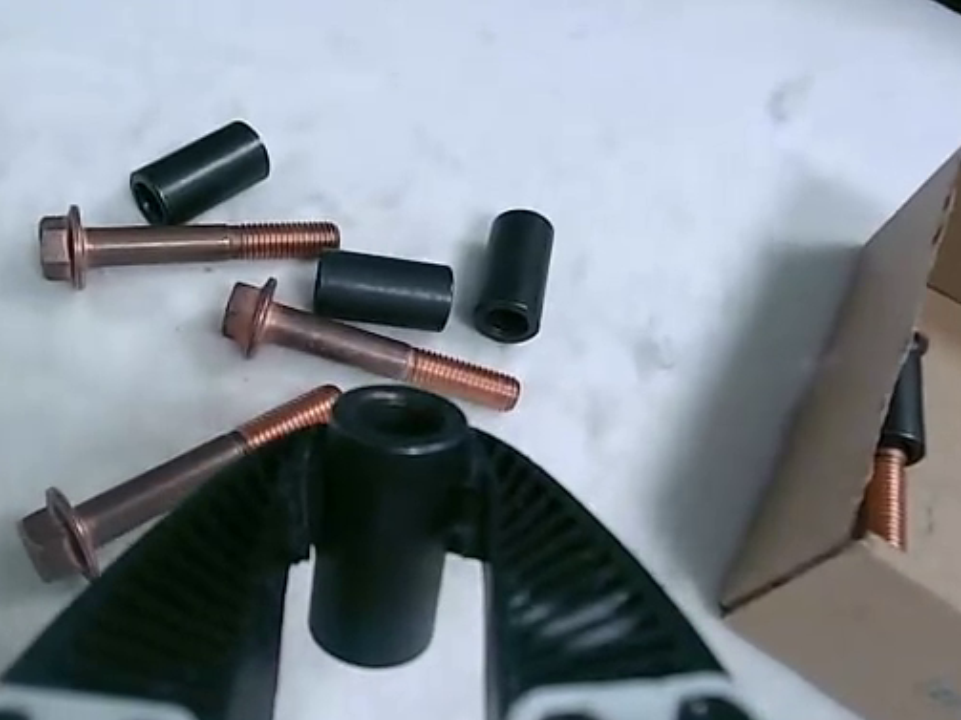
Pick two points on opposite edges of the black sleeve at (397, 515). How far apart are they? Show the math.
Physical span ≈ 4.3 cm
Edges: (378, 667), (413, 390)
Span in pixels = √((413 − 378)² + (667 − 390)²) = 279 px
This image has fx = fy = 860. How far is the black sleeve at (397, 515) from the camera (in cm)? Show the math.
Depth = focal length × physical span / span in pixels = 860 × 4.3 / 279 = 13.3 cm
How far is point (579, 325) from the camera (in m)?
0.235
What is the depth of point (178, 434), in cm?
19.5
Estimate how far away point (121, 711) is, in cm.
7.8
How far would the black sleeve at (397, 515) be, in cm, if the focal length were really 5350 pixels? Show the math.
Depth = focal length × physical span / span in pixels = 5350 × 4.3 / 279 = 82.5 cm
